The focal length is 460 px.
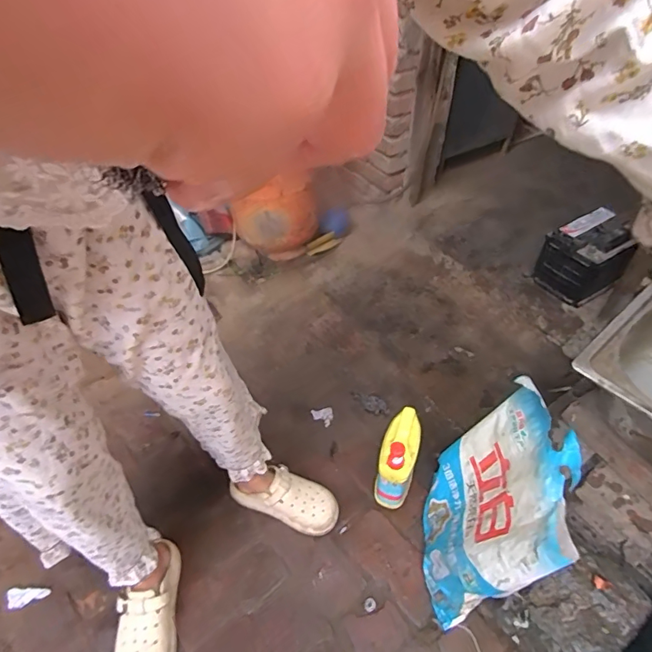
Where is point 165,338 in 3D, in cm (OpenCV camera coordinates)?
(-21.1, 1.7, 60.9)

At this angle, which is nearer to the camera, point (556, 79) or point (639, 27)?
point (639, 27)

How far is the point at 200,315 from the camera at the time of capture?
64.2 cm

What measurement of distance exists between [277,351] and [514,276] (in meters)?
0.770

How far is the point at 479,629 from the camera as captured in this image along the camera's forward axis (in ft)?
2.857

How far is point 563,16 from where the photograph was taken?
0.224 m

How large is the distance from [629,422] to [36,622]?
1.122 metres

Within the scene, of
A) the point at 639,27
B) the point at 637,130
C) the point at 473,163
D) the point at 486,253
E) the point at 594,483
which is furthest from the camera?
the point at 473,163

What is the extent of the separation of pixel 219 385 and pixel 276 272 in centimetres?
97.4

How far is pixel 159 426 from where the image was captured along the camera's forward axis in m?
1.197

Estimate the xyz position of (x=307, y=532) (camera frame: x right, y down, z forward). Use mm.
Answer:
(-40, 440, 988)

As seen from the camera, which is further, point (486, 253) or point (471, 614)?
point (486, 253)

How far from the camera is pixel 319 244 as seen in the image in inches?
65.68

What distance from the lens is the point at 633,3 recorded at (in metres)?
0.223

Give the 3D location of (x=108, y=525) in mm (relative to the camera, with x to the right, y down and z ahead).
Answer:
(-324, 297, 689)

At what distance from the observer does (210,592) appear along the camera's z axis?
916 millimetres

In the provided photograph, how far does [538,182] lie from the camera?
189.6 cm

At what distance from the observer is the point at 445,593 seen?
0.866 m

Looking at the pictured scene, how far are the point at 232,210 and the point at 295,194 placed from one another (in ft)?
0.817

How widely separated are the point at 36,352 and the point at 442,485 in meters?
0.793

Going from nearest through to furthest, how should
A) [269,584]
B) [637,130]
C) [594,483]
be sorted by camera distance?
1. [637,130]
2. [594,483]
3. [269,584]

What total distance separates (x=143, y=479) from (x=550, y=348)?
3.718 feet

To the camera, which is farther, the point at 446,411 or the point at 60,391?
the point at 446,411
